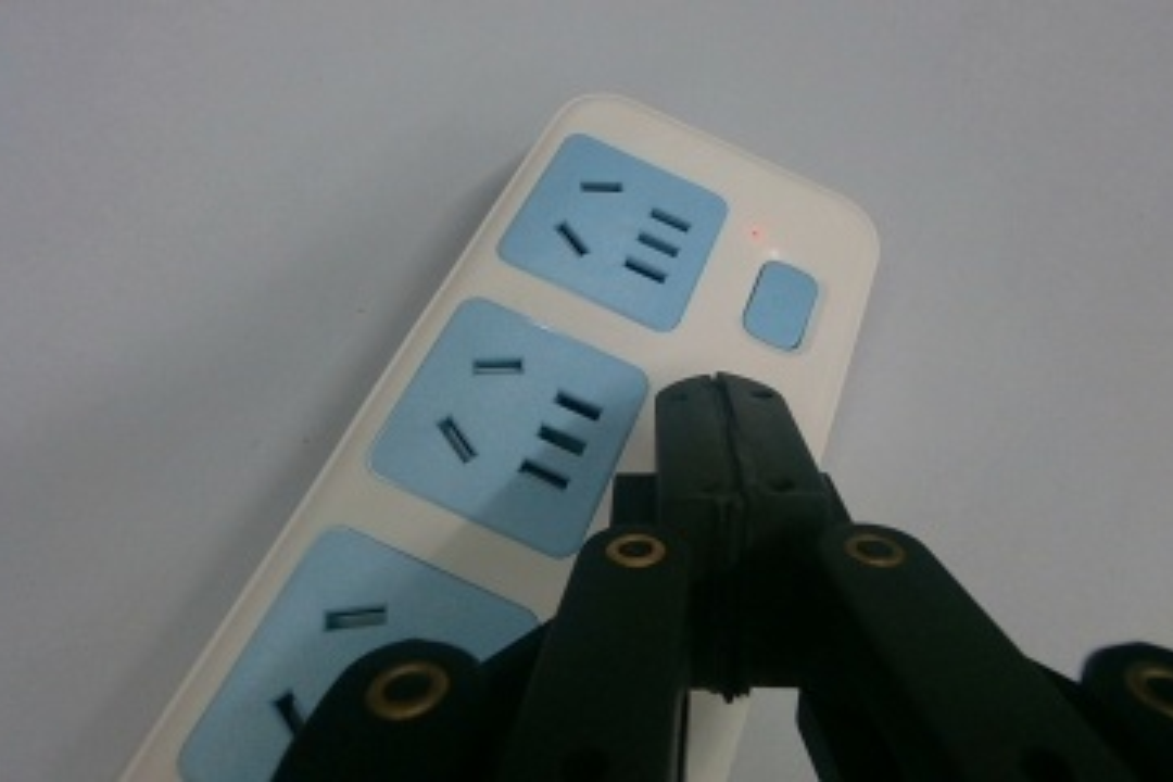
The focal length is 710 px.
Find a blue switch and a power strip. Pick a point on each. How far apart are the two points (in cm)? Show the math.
Blue switch: pixel (780, 307), depth: about 13.0 cm
Power strip: pixel (666, 265), depth: about 12.8 cm
Gap across the image: about 2.2 cm
Depth gap = 13.0 - 12.8 = 0.2 cm
Total distance = sqrt(gap across the image^2 + depth gap^2) = sqrt(2.2^2 + 0.2^2) = 2.2 cm
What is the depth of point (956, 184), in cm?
19.4
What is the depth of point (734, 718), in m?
0.084
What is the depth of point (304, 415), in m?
0.134
